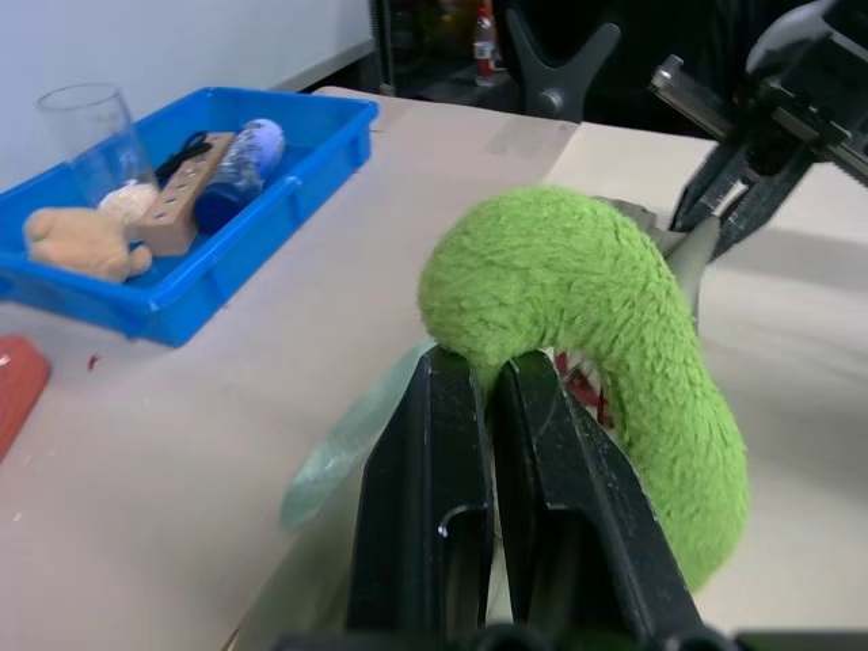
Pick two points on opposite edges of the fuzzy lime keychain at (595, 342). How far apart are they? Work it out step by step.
Actual span ≈ 7.0 cm
Endpoints: (464, 216), (747, 487)
Apparent span = √((747 − 464)² + (487 − 216)²) = 392 px
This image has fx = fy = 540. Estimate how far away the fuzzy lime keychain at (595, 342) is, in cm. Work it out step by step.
Distance = focal length × actual span ÷ apparent span = 540 × 7.0 ÷ 392 = 9.6 cm
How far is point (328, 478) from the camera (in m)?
0.306
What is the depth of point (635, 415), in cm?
9.2
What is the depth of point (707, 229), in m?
0.206
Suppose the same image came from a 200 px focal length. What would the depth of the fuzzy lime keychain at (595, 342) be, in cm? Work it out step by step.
Distance = focal length × actual span ÷ apparent span = 200 × 7.0 ÷ 392 = 3.6 cm
